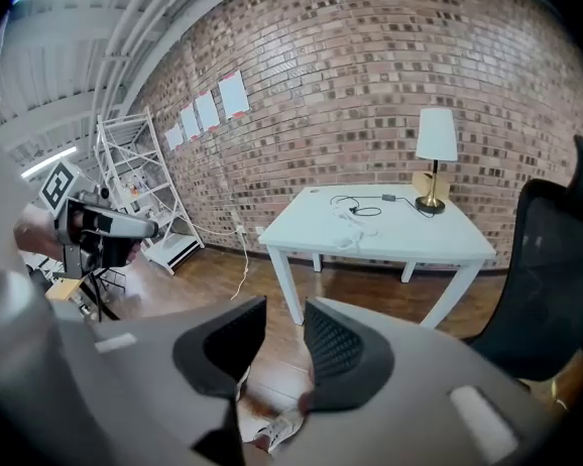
estimated 3D distance, the point at (249, 237) to the point at (241, 202)	39.4 cm
estimated 3D distance, the point at (297, 290) to the point at (309, 318)	119.2 cm
estimated 3D distance, the point at (179, 97) to the point at (204, 114)	41.8 cm
measured depth of the point at (179, 97)	87.4 cm
distance from camera to the point at (309, 318)	10.5 cm
the point at (249, 237) depth	152.9 cm
